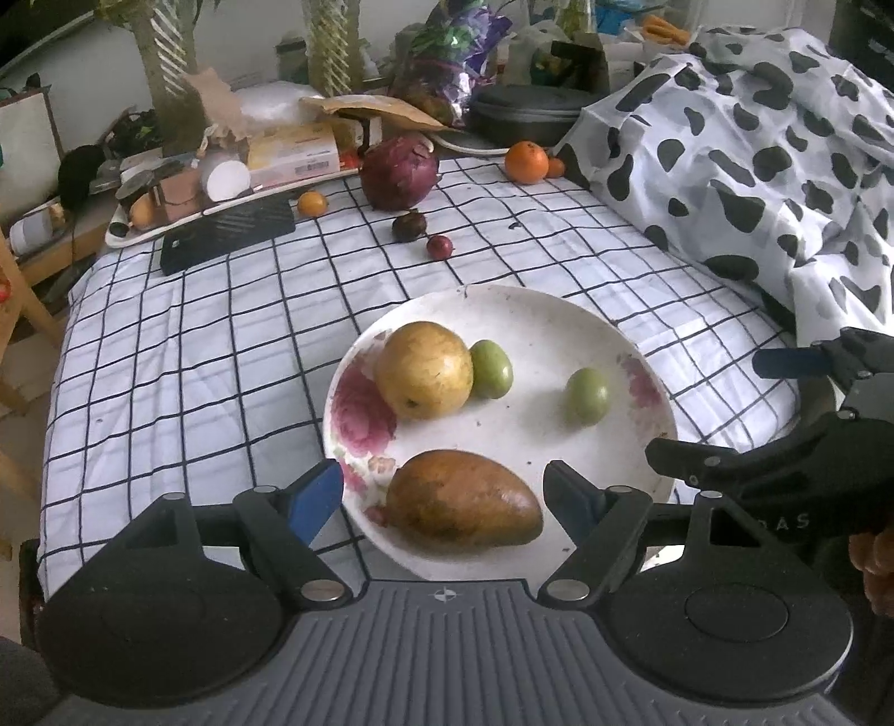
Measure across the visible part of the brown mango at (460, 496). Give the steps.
Actual span ≈ 4.9 cm
Edges: (460, 450), (460, 552)
Span in pixels = 552 - 450 = 102 px
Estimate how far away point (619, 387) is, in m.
0.257
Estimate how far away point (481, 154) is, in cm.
47.7
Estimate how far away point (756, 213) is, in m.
0.317
